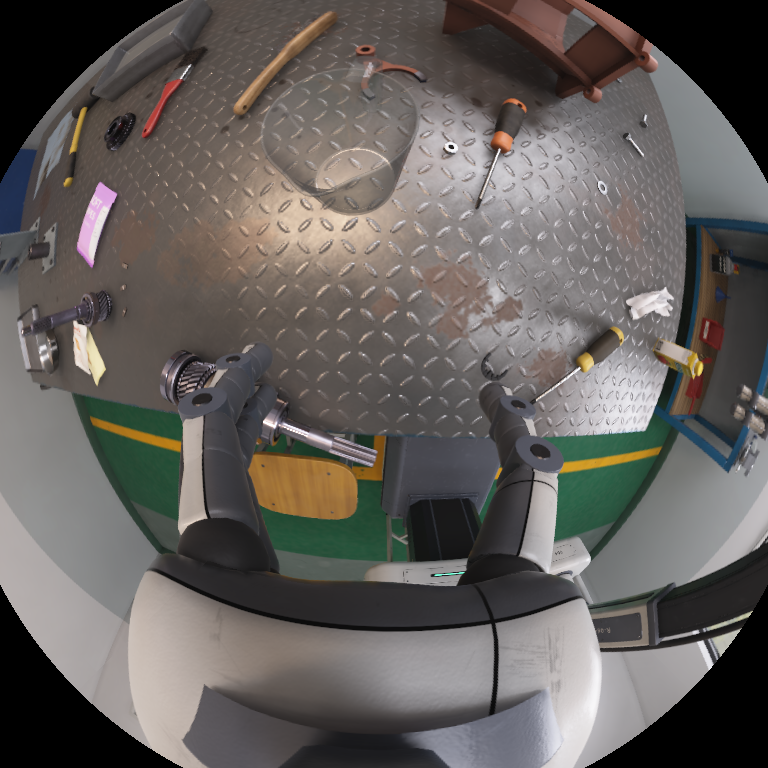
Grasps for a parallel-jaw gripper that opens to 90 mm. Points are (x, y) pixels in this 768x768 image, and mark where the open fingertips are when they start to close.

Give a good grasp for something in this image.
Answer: [[273, 57], [304, 59]]

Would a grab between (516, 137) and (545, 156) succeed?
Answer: No

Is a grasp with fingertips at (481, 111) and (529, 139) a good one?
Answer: Yes

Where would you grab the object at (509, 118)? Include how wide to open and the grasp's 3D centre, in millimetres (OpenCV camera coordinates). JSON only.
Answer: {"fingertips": [[484, 136], [514, 150]], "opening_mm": 45, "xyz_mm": [153, -317, 215]}

